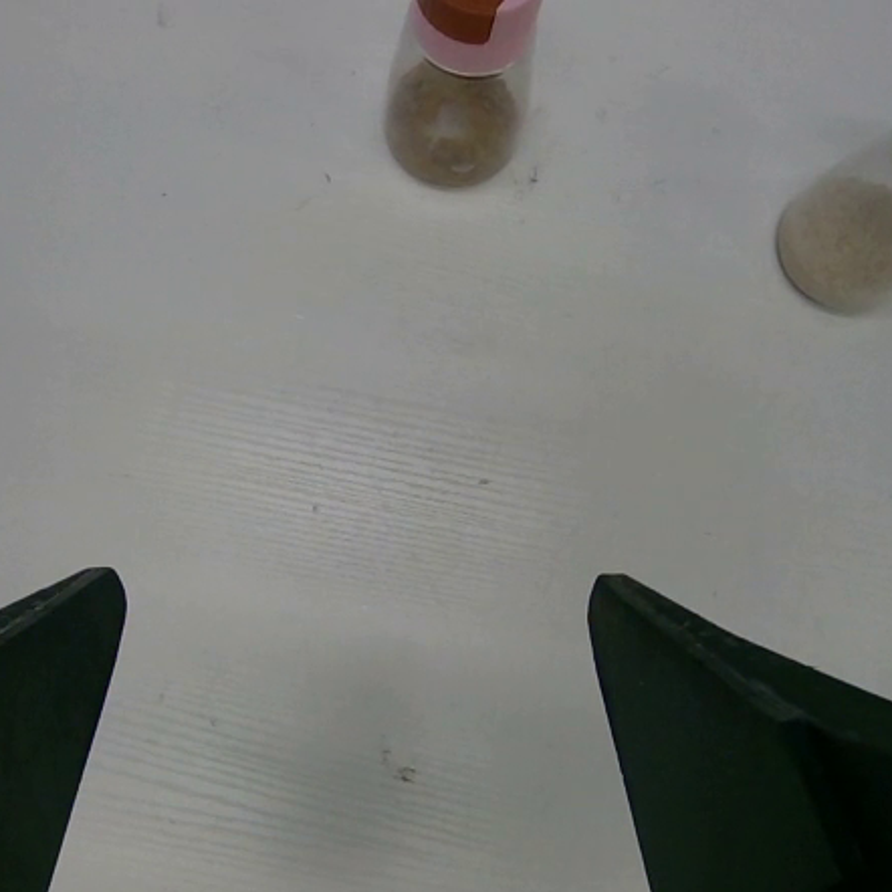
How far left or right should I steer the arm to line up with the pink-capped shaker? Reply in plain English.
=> Just about 3.3 cm right.
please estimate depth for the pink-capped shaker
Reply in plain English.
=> About 28.5 cm from the camera.
